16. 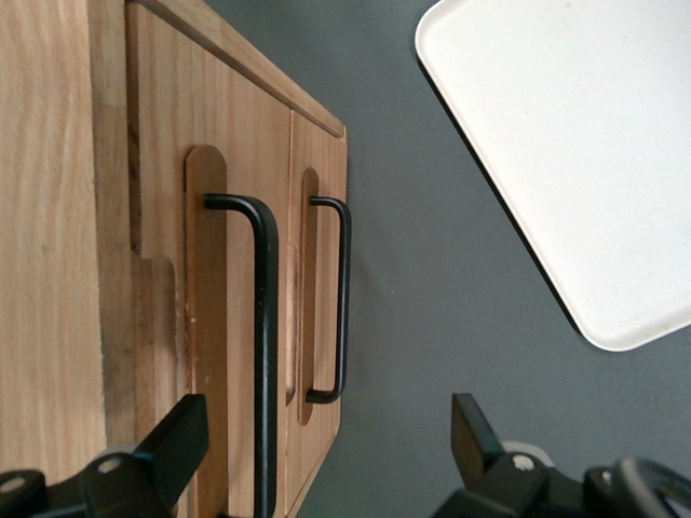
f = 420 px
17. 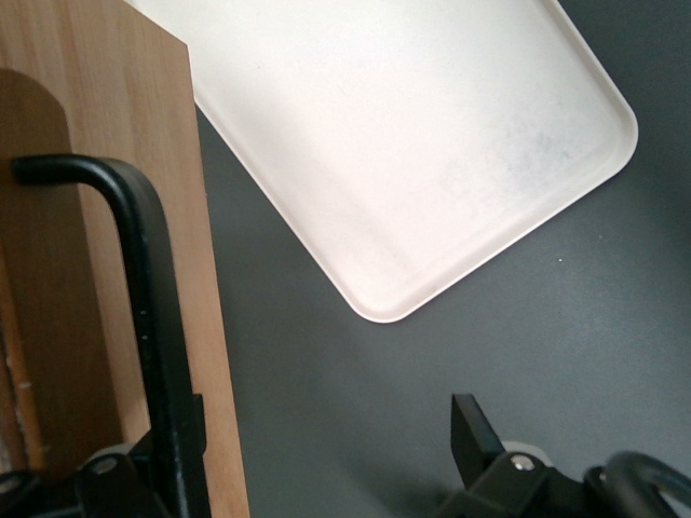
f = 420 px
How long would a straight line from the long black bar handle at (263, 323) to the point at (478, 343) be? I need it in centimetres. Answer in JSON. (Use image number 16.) {"answer_cm": 32}
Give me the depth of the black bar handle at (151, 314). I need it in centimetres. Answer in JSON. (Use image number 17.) {"answer_cm": 10}
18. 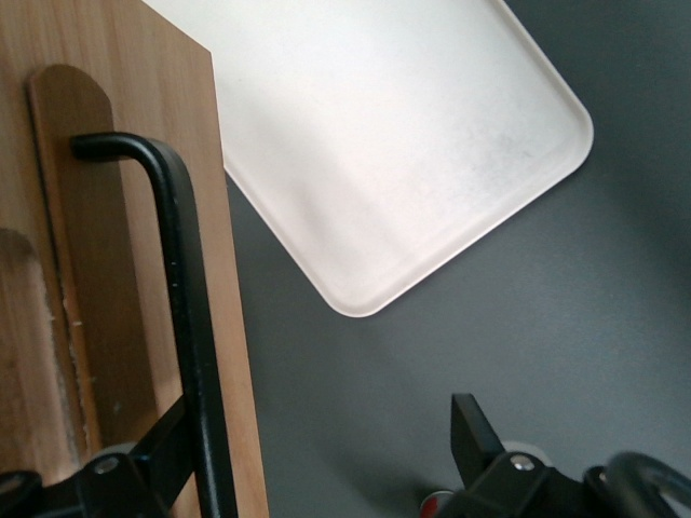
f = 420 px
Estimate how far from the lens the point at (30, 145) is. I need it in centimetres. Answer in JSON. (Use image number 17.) {"answer_cm": 11}
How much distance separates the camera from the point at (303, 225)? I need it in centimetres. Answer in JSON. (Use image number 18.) {"answer_cm": 39}
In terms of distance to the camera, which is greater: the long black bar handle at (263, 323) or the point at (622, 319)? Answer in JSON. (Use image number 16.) {"answer": "point at (622, 319)"}
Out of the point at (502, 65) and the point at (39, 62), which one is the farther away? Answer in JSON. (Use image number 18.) {"answer": "point at (502, 65)"}
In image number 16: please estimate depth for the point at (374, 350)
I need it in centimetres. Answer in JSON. {"answer_cm": 47}
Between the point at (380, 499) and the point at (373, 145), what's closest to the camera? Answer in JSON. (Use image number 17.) {"answer": "point at (373, 145)"}
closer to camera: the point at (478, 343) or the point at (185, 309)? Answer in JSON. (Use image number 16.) {"answer": "point at (185, 309)"}
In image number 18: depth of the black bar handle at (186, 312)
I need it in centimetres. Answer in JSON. {"answer_cm": 12}
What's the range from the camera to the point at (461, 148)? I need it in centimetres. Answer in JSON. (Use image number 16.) {"answer_cm": 42}
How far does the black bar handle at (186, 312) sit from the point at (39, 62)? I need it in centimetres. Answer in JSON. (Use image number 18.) {"answer_cm": 9}
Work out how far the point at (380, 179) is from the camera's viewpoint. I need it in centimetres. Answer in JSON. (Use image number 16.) {"answer_cm": 44}
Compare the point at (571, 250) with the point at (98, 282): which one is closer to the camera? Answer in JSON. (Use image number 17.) {"answer": "point at (98, 282)"}
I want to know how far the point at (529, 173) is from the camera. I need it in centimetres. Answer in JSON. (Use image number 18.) {"answer_cm": 35}
